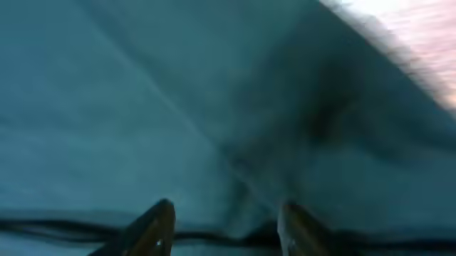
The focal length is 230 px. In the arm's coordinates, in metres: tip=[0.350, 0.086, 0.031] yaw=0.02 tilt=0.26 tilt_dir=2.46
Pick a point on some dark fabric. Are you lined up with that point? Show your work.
Dark fabric: at (213, 107)
Going straight down, the gripper lands at: (240, 169)
Offset right in the picture ~ -0.015 m
Offset up in the picture ~ 0.036 m
Picture right, in the arm's axes = (cos(yaw), sin(yaw)) = (cos(0.02), sin(0.02)) = (1.000, 0.020)
Picture up, in the arm's axes = (-sin(yaw), cos(yaw)) = (-0.020, 1.000)
Move = offset right * picture right + offset up * picture up = -0.015 * (1.000, 0.020) + 0.036 * (-0.020, 1.000) = (-0.016, 0.036) m
Target = tip + move = (0.350, 0.086) + (-0.016, 0.036) = (0.334, 0.122) m
Length of the move = sqrt((-0.016)**2 + 0.036**2) = 0.039 m
Lined up (within 0.02 m)? 0.039 >= 0.02, so no
